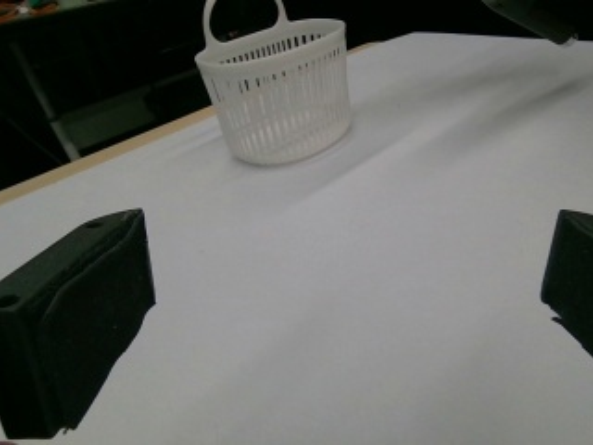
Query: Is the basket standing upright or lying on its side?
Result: Upright
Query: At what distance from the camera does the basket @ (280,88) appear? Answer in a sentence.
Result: It's about 322 millimeters away.
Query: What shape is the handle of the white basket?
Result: A curved arch or loop
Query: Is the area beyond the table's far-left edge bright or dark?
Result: Dark
